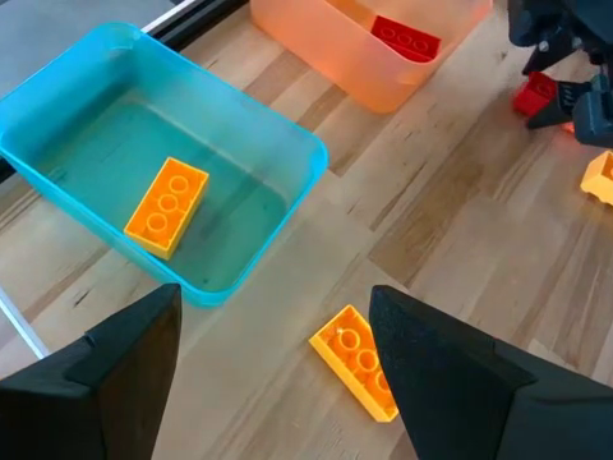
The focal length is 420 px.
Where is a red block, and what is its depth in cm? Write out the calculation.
Location: (414, 44)
Endpoints: (371, 29), (437, 54)
Size in pixels = sqrt((437 - 371)^2 + (54 - 29)^2) = 71 px
Real size: about 6.5 cm
Depth = focal length * real size / size in pixels = 420 * 6.5 / 71 = 38.5 cm
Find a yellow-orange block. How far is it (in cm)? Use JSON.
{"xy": [342, 344], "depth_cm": 25.4}
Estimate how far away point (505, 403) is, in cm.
6.0
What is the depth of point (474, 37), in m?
0.423
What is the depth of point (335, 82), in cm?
37.2
